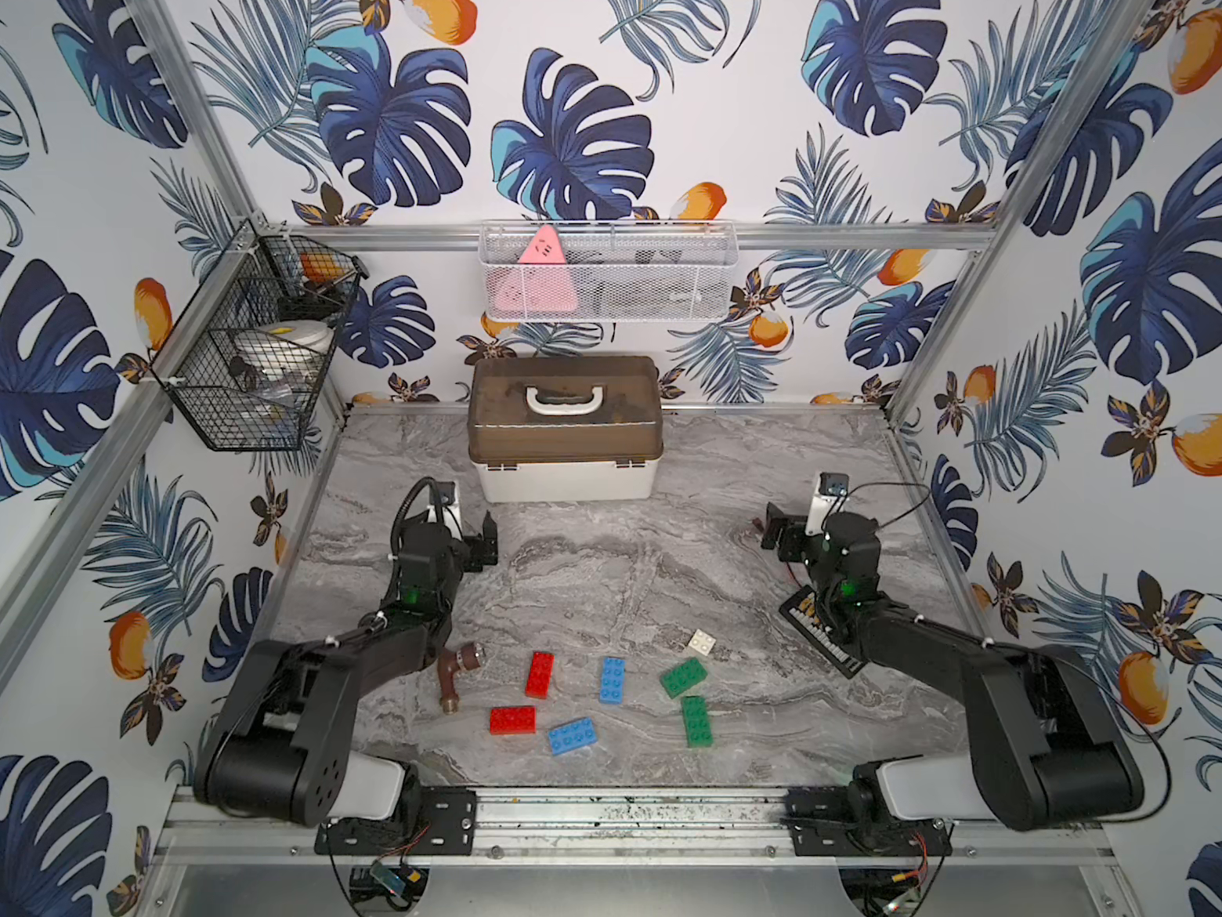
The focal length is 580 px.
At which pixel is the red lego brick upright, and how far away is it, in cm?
(541, 663), 88.1 cm
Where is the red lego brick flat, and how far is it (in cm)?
(502, 718), 83.2 cm
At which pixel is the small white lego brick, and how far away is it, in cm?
(701, 641), 90.3 cm
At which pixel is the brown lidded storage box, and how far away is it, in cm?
(565, 435), 95.5 cm
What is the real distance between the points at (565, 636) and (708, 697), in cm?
23.4
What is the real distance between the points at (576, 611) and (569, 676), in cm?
10.7
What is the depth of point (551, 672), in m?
0.887
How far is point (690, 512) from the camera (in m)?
1.079
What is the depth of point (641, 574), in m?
0.995
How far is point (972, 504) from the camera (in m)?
1.034
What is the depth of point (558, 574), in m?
0.993
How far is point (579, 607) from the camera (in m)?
0.955
